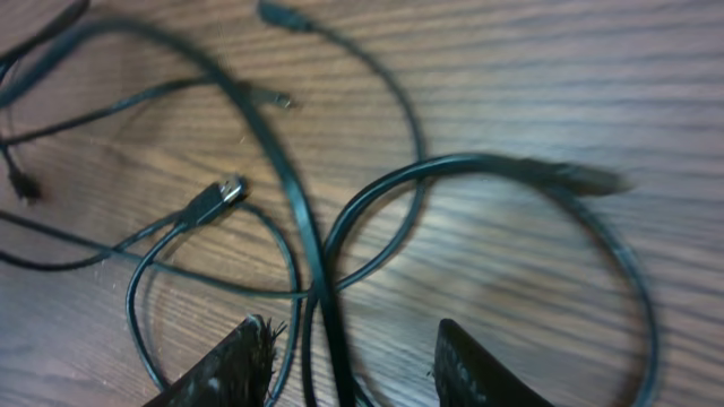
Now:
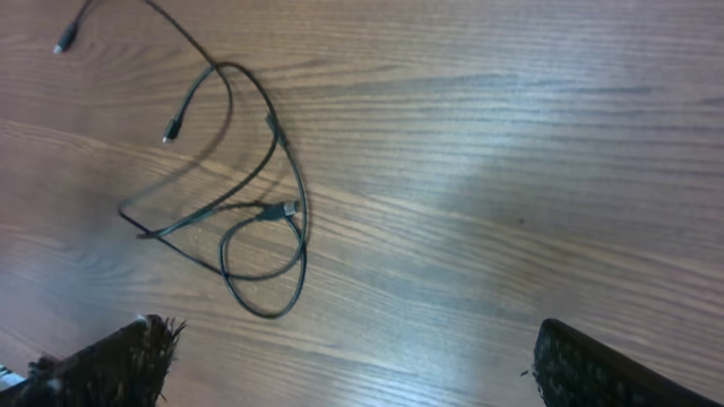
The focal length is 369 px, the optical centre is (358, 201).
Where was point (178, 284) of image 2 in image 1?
[58, 356]
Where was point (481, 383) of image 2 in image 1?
out of view
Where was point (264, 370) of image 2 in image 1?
out of view
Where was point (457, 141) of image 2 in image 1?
[600, 77]
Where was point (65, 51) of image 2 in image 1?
out of view
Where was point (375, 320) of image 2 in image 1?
out of view
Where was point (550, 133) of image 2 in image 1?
out of view
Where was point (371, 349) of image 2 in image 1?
out of view
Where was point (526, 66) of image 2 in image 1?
out of view
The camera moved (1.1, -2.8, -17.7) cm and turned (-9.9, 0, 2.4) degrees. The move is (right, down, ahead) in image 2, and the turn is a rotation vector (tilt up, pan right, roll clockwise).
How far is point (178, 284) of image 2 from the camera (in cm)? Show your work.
In image 1: (58, 356)
Lens distortion: small
Without the rotation = (58, 356) rotated by (9.9, 0, -2.4) degrees = (80, 297)
Disparity in x = 80 - 178 = -98 px
Pixels from centre = 80 - 358 = -278 px
Depth = (focal length * move right - pixels from centre * move ahead) / disparity = (369 * 1.1 - (-278) * (-17.7)) / (-98) = (405.9 - 4920.6) / (-98) = -4514.7 / (-98) = 46.1 cm
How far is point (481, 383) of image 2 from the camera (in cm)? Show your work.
In image 1: out of view, so can't triangulate
Depth by eye ≈ 33.0 cm
